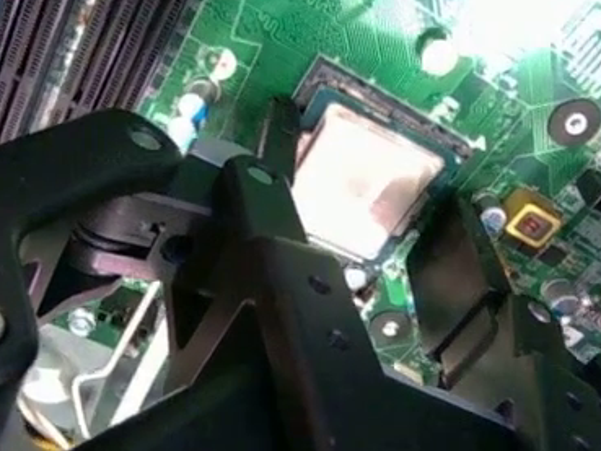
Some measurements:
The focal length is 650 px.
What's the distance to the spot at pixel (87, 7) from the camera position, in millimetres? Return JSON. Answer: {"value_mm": 133}
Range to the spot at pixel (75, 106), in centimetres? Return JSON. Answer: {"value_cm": 14.3}
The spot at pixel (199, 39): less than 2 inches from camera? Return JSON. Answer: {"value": false}
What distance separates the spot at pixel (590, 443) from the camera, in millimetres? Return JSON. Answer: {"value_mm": 90}
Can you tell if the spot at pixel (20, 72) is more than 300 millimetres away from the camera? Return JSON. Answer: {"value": false}
